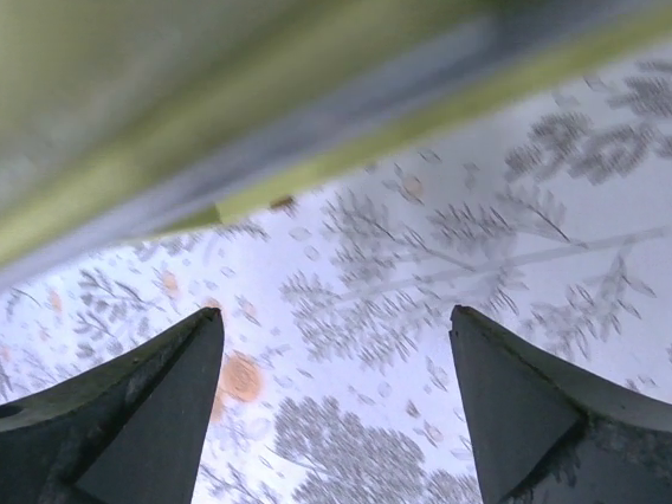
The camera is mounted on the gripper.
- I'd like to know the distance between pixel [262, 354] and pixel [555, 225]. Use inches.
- about 6.5 inches
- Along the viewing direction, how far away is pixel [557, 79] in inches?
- about 7.0 inches
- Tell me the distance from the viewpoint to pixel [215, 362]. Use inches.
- about 5.6 inches
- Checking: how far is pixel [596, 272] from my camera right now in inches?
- about 7.1 inches
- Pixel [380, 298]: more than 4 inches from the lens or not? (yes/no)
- yes
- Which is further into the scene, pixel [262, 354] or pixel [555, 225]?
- pixel [262, 354]
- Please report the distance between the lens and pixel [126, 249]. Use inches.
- about 12.9 inches
